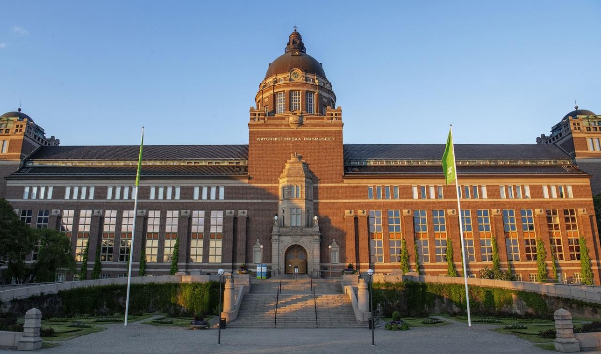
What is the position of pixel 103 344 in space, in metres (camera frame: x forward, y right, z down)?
(24.41, -10.30, 8.78)

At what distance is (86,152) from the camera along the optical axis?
2545 inches

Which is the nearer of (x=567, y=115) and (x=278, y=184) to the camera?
(x=278, y=184)

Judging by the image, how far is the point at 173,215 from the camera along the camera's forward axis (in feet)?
182

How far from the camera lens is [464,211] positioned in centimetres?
5583

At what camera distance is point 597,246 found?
180 ft

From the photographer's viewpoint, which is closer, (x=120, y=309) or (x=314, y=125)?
(x=120, y=309)

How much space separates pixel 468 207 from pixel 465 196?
138 centimetres

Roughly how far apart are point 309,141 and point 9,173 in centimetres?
4010

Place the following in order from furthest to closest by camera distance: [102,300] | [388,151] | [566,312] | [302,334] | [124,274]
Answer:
[388,151] > [124,274] > [102,300] > [302,334] > [566,312]

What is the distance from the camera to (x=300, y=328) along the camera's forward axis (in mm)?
32461

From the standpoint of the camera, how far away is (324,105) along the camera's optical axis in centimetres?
6611

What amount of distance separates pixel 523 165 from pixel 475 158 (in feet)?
20.0

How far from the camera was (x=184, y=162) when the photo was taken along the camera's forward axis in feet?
200

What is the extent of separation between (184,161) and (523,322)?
43317 millimetres

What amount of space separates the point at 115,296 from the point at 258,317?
575 inches

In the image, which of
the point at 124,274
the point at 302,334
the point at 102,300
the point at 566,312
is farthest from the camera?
the point at 124,274

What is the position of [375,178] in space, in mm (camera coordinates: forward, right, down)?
(56587, 9134, 196)

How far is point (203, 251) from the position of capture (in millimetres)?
54162

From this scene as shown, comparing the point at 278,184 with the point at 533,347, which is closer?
the point at 533,347

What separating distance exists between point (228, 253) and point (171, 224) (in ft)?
25.9

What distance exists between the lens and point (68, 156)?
208 feet

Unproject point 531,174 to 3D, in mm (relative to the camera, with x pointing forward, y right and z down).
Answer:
(56850, 27966, -258)
